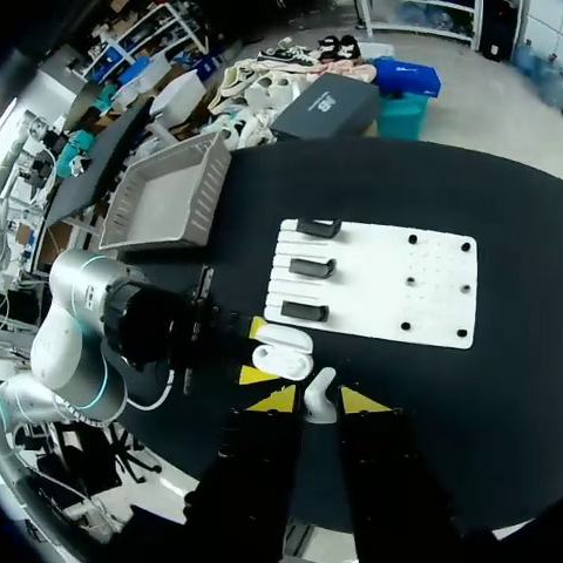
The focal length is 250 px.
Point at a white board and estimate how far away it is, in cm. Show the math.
Position in the image: (391, 282)
Endpoints: (367, 337), (381, 225)
Size in the image = √((381 - 367)² + (337 - 225)²) = 113 px
Actual size ≈ 16.0 cm
Distance from the camera = focal length · actual size / size in the image = 250 · 16.0 / 113 = 35.4 cm
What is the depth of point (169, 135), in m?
1.065
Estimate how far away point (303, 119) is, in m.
0.582
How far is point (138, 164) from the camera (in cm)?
45.1
